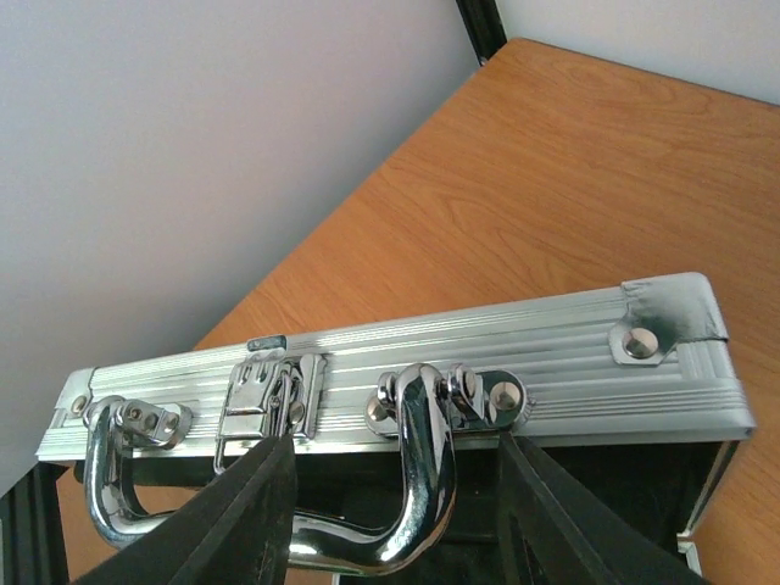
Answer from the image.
Say how far the tool tip is from the chrome latch near (272, 401). In mm, please. A rough figure will do. Spell it out.
thirty-seven millimetres

